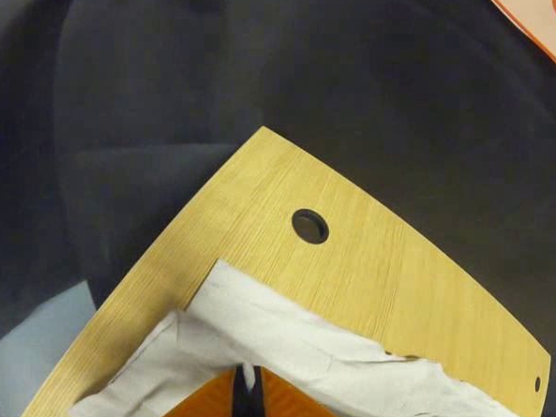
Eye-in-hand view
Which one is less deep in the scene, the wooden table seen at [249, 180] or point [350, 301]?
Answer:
point [350, 301]
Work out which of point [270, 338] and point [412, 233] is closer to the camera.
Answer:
point [270, 338]
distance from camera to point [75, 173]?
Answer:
about 37.5 centimetres
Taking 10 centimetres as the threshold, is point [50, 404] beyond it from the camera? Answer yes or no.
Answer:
yes
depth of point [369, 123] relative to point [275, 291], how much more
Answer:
about 6.4 centimetres
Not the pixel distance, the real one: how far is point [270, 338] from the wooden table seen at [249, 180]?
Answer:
about 23.0 centimetres
